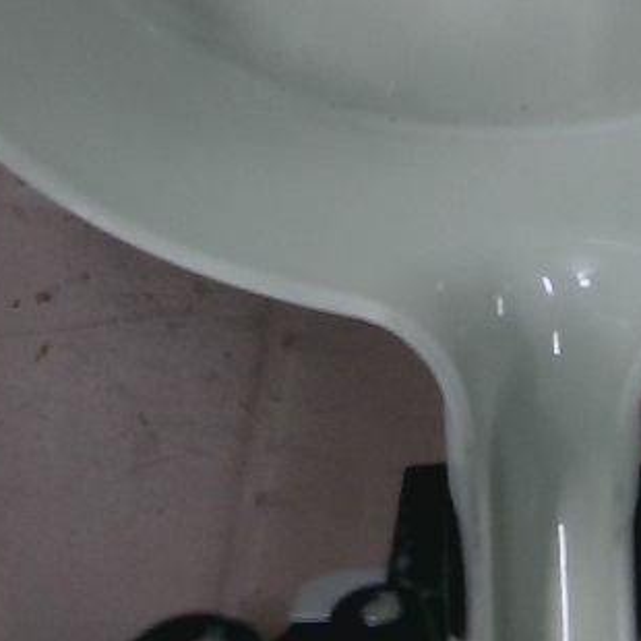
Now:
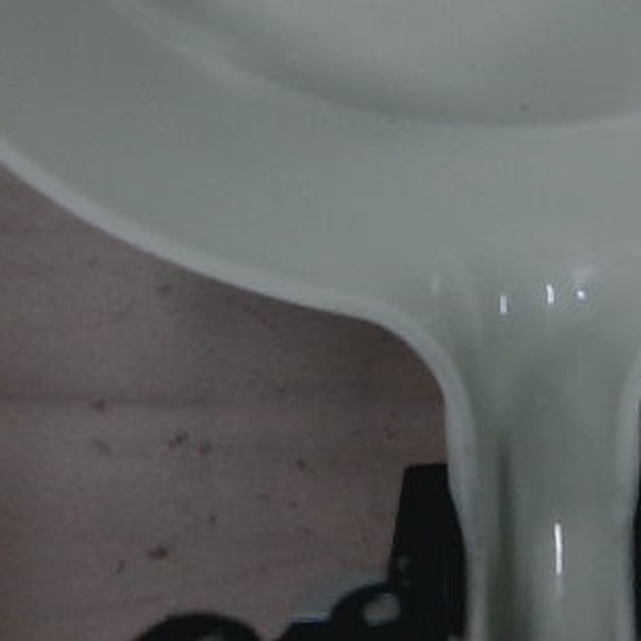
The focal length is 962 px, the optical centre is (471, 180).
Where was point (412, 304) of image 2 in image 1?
moved
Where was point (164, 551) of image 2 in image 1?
[47, 296]
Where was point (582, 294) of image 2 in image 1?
moved
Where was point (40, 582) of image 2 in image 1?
out of view
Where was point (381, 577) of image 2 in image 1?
on the gripper
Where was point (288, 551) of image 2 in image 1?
[133, 309]
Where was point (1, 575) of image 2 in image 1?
out of view
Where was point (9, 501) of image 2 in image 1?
out of view
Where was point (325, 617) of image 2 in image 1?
on the gripper
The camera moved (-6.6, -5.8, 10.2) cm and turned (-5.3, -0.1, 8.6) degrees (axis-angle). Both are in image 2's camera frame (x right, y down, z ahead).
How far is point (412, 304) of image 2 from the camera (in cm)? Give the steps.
Match in image 1: it moved, so can't triangulate
Depth ~ 14.8 cm
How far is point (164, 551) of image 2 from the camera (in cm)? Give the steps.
Match in image 1: (47, 296)
Lens distortion: small
Without the rotation = (47, 296) rotated by (5.3, 0.1, -8.6) degrees = (68, 268)
Shift in y = 268 - 551 = -283 px
Pixels from centre = 268 - 180 = 88 px
Depth = (focal length * move down - pixels from centre * move ahead) / shift = (962 * (-5.8) - 88 * 10.2) / (-283) = (-5579.6 - 897.6) / (-283) = -6477.2 / (-283) = 22.9 cm
